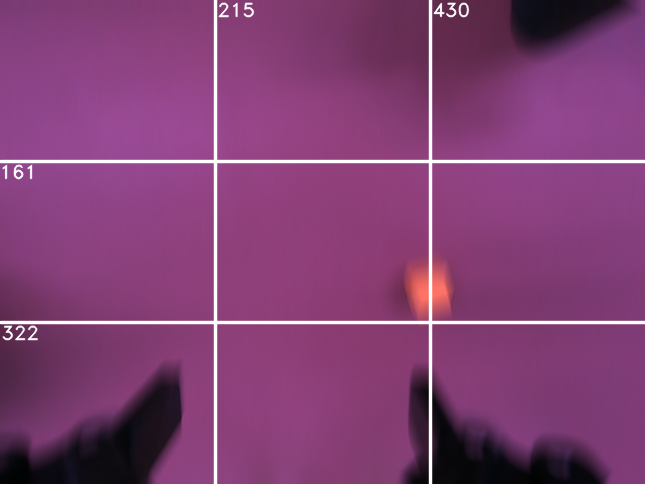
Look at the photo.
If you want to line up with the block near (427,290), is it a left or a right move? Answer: Right
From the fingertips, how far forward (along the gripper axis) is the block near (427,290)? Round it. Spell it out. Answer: Thirty-eight centimetres
